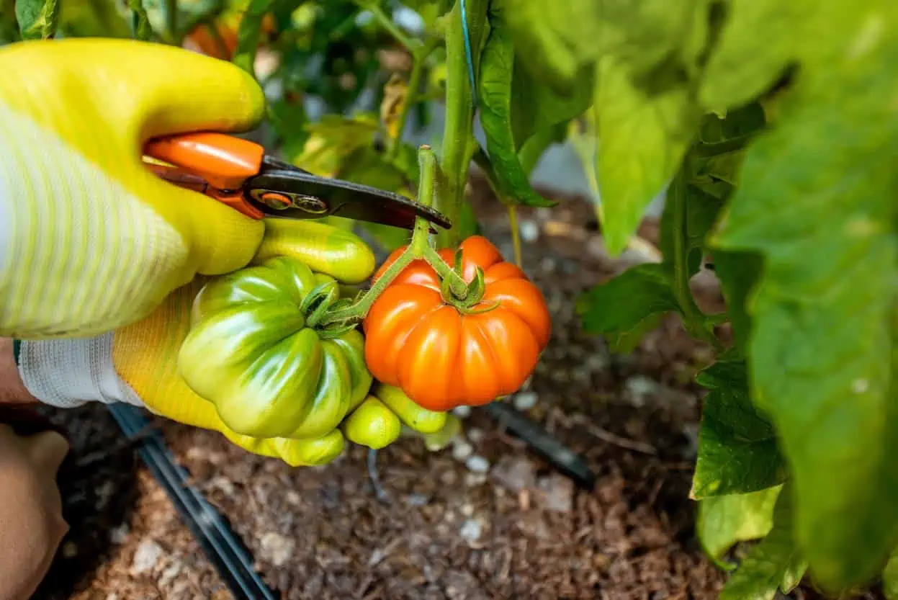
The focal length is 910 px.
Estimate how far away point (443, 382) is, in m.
0.379
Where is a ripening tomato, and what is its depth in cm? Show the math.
Position in the image: (456, 330)
Edges: (364, 350), (548, 311)
Span in the image = √((548 - 364)² + (350 - 311)²) = 188 px
True span ≈ 7.9 cm
Distance from the camera = focal length × true span / span in the image = 910 × 7.9 / 188 = 38.2 cm
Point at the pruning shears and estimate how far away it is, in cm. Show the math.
Position in the image: (273, 184)
Edges: (144, 151), (451, 226)
Span in the image = √((451 - 144)² + (226 - 151)²) = 316 px
True span ≈ 12.4 cm
Distance from the camera = focal length × true span / span in the image = 910 × 12.4 / 316 = 35.7 cm
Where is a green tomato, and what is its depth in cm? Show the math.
Position in the image: (271, 354)
Edges: (204, 286), (339, 422)
Span in the image = √((339 - 204)² + (422 - 286)²) = 192 px
True span ≈ 7.7 cm
Distance from the camera = focal length × true span / span in the image = 910 × 7.7 / 192 = 36.5 cm
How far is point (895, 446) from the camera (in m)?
0.264
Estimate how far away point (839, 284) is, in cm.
26.0
